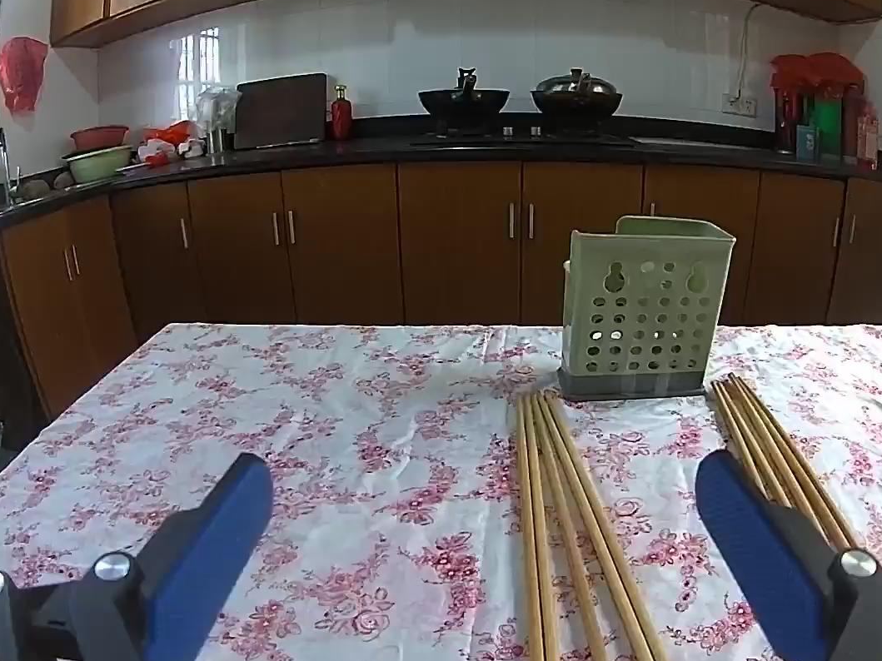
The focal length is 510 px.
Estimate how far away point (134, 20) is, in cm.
155.4
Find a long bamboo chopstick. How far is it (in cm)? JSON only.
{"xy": [538, 406], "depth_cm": 40.8}
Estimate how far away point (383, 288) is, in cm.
162.3
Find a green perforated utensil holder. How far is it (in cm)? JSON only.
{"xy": [645, 290], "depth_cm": 38.3}
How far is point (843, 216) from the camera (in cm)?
149.4
